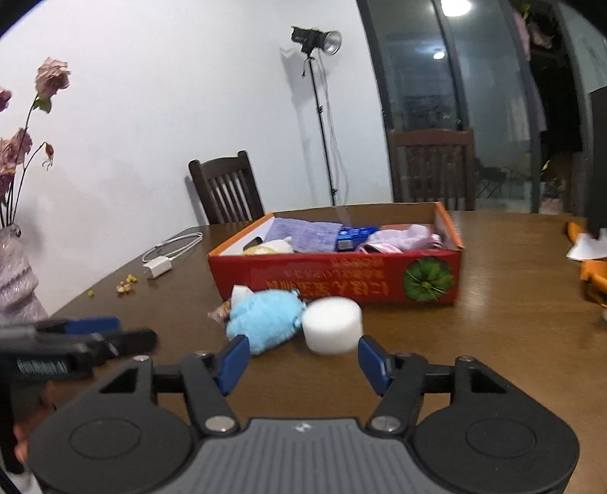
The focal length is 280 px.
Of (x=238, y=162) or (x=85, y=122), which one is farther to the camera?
(x=238, y=162)

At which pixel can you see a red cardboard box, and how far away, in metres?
[342,277], 0.321 metres

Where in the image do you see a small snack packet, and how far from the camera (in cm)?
[220, 314], 34.8 cm

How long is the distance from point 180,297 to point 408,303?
353 millimetres

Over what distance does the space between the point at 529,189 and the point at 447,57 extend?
1131mm

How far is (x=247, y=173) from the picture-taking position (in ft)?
3.990

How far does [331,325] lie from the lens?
25.8cm

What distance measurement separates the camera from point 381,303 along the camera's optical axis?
32.9 centimetres

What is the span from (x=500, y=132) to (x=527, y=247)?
5.774 ft

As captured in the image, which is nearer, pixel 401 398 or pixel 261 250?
pixel 401 398

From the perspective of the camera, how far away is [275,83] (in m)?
1.499

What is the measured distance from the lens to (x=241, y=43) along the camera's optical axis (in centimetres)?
112.0

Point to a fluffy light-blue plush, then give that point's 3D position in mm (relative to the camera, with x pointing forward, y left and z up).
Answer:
(264, 319), at (288, 42, -46)

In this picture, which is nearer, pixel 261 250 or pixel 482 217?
pixel 261 250

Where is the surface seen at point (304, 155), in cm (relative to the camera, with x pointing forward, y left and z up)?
(192.3, 0.0, 86.6)

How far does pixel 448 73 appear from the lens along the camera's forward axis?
1.411 metres

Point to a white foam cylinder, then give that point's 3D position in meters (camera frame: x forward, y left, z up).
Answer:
[332, 329], at (0.255, -0.025, -0.050)

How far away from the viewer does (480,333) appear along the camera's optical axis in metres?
0.244

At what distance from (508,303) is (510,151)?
197.2 cm

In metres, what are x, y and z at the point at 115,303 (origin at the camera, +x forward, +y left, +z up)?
(0.469, 0.375, -0.057)

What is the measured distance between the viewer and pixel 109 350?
0.143 metres
